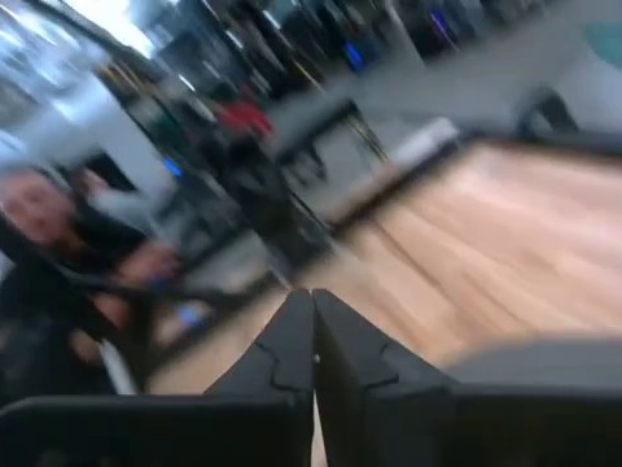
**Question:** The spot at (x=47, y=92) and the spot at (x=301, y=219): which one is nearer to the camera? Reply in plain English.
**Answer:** Looks like the spot at (x=301, y=219).

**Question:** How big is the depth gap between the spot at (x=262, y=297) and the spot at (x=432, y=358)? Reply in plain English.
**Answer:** I'd say 12.6 inches.

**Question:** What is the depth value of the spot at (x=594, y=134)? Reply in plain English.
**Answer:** The camera is 21.9 inches from the spot at (x=594, y=134).

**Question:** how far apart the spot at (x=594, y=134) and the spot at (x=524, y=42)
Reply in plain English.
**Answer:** approx 145.8 inches

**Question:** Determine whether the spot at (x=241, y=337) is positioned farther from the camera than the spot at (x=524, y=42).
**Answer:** nope

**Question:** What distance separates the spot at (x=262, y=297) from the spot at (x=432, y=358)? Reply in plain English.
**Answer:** Best guess: 15.0 inches.

